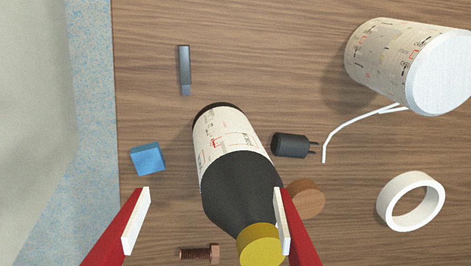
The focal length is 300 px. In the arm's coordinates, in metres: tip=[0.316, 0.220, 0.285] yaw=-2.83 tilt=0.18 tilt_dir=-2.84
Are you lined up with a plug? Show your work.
Plug: pixel (184, 68)
Going straight down, the gripper lands at: (190, 82)
Gap right in the picture ≈ -0.005 m
Gap up in the picture ≈ 0.014 m
Picture right, in the arm's axes = (cos(yaw), sin(yaw)) = (cos(-2.83), sin(-2.83)) = (-0.952, -0.307)
Picture up, in the arm's axes = (-sin(yaw), cos(yaw)) = (0.307, -0.952)
Move = gap right * picture right + gap up * picture up = -0.005 * (-0.952, -0.307) + 0.014 * (0.307, -0.952) = (0.009, -0.012) m
Target = tip + move = (0.316, 0.220) + (0.009, -0.012) = (0.325, 0.208) m
Length of the move = sqrt(0.009^2 + (-0.012)^2) = 0.015 m
Lined up (within 0.02 m)? 0.015 < 0.02, so yes
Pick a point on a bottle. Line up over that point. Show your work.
Bottle: pixel (237, 182)
Going straight down, the gripper lands at: (190, 82)
Gap right in the picture ≈ 0.024 m
Gap up in the picture ≈ -0.035 m
Picture right, in the arm's axes = (cos(yaw), sin(yaw)) = (cos(-2.83), sin(-2.83)) = (-0.952, -0.307)
Picture up, in the arm's axes = (-sin(yaw), cos(yaw)) = (0.307, -0.952)
Move = gap right * picture right + gap up * picture up = 0.024 * (-0.952, -0.307) + (-0.035) * (0.307, -0.952) = (-0.034, 0.026) m
Target = tip + move = (0.316, 0.220) + (-0.034, 0.026) = (0.282, 0.246) m
Length of the move = sqrt((-0.034)^2 + 0.026^2) = 0.043 m
Lined up before moving (within 0.02 m)? 0.043 >= 0.02, so no
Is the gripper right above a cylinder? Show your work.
Cylinder: pixel (306, 198)
Going straight down, the gripper lands at: (190, 82)
Gap right in the picture ≈ 0.139 m
Gap up in the picture ≈ -0.157 m
Picture right, in the arm's axes = (cos(yaw), sin(yaw)) = (cos(-2.83), sin(-2.83)) = (-0.952, -0.307)
Picture up, in the arm's axes = (-sin(yaw), cos(yaw)) = (0.307, -0.952)
Move = gap right * picture right + gap up * picture up = 0.139 * (-0.952, -0.307) + (-0.157) * (0.307, -0.952) = (-0.181, 0.107) m
Target = tip + move = (0.316, 0.220) + (-0.181, 0.107) = (0.135, 0.327) m
Length of the move = sqrt((-0.181)^2 + 0.107^2) = 0.210 m
Lined up (within 0.02 m)? 0.210 >= 0.02, so no
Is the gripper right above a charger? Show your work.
Charger: pixel (291, 145)
Going straight down, the gripper lands at: (190, 82)
Gap right in the picture ≈ 0.111 m
Gap up in the picture ≈ -0.076 m
Picture right, in the arm's axes = (cos(yaw), sin(yaw)) = (cos(-2.83), sin(-2.83)) = (-0.952, -0.307)
Picture up, in the arm's axes = (-sin(yaw), cos(yaw)) = (0.307, -0.952)
Move = gap right * picture right + gap up * picture up = 0.111 * (-0.952, -0.307) + (-0.076) * (0.307, -0.952) = (-0.129, 0.038) m
Target = tip + move = (0.316, 0.220) + (-0.129, 0.038) = (0.187, 0.258) m
Length of the move = sqrt((-0.129)^2 + 0.038^2) = 0.134 m
Lined up (within 0.02 m)? 0.134 >= 0.02, so no
